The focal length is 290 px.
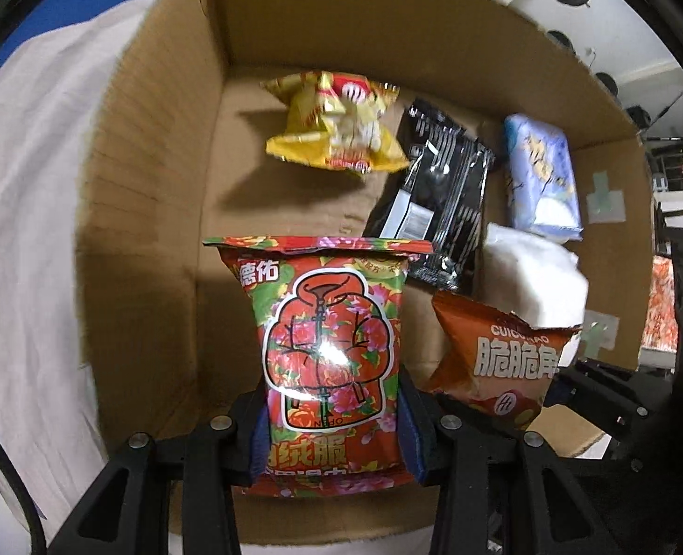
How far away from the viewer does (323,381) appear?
8.6 cm

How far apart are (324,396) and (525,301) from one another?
141 mm

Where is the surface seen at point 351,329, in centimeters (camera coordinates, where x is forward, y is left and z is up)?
(8.9, -0.3, -1.6)

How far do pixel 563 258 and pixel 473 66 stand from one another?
0.505 ft

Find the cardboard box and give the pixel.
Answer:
(154, 172)

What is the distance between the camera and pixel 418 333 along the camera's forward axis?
18.9cm

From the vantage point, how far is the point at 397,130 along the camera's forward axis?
0.590ft

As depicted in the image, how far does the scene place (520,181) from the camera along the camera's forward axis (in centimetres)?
17.7

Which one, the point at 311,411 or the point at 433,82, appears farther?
the point at 433,82

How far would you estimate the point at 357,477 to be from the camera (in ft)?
0.271

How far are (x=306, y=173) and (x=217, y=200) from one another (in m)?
0.060

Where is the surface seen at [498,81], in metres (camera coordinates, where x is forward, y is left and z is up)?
(0.152, -0.117, 0.148)

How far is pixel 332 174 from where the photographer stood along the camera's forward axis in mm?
179

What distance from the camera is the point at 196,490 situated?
0.043m

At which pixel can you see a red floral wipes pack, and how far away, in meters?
(328, 349), 0.087 meters

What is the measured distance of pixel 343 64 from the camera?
0.538 ft

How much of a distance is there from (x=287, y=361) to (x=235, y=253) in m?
0.039

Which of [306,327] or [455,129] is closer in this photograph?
[306,327]

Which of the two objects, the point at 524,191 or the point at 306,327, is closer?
the point at 306,327
